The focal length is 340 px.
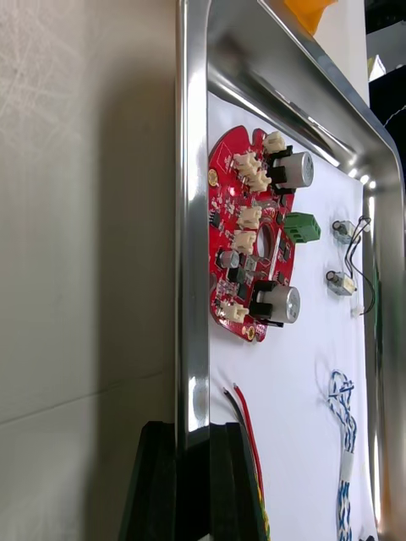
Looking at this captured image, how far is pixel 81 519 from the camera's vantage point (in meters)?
0.101

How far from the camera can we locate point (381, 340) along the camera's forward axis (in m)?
0.284

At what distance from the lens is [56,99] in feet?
0.334

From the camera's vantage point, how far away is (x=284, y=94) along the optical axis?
18.2 centimetres

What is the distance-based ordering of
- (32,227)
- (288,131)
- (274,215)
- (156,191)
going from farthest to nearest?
(288,131)
(274,215)
(156,191)
(32,227)

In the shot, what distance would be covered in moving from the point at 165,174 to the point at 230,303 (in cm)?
6.0

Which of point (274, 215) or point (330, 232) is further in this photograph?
point (330, 232)

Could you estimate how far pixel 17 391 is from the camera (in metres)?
0.090

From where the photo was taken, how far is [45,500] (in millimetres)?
94

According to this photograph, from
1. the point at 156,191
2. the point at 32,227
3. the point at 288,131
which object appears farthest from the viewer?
the point at 288,131

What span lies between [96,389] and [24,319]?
1.28 inches

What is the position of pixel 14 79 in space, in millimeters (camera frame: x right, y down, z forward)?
(-51, -54, 93)

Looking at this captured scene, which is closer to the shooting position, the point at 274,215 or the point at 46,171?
the point at 46,171

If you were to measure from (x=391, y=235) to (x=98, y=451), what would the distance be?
0.919ft

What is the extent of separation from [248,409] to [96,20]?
172 mm

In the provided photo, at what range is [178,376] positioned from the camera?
0.094 metres

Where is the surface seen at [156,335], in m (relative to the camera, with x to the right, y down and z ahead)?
(-0.015, 0.024, 0.125)

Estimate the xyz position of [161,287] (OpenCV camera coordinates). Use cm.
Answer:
(-1.3, 0.7, 12.8)

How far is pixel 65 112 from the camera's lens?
0.104 meters

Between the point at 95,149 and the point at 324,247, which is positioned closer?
the point at 95,149

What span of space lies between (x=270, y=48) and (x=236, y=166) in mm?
58

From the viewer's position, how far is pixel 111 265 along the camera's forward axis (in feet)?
0.370

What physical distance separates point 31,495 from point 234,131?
0.506ft
